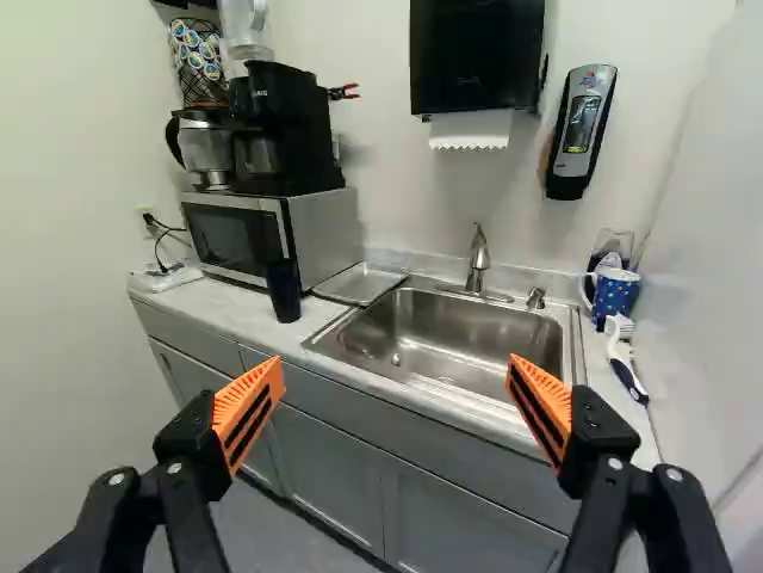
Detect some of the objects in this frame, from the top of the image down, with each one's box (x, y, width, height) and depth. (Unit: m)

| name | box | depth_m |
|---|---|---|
| black paper towel dispenser | [410, 0, 135, 115] | 0.620 |
| black coffee maker | [167, 60, 179, 137] | 0.890 |
| silver microwave | [180, 187, 182, 104] | 0.921 |
| metal faucet | [464, 223, 27, 71] | 0.888 |
| black cup | [266, 259, 36, 65] | 0.768 |
| silver metal tray | [312, 263, 97, 44] | 1.043 |
| blue patterned mug | [583, 267, 58, 58] | 0.703 |
| stainless steel sink | [304, 277, 278, 129] | 1.045 |
| white dish brush | [604, 314, 46, 92] | 0.685 |

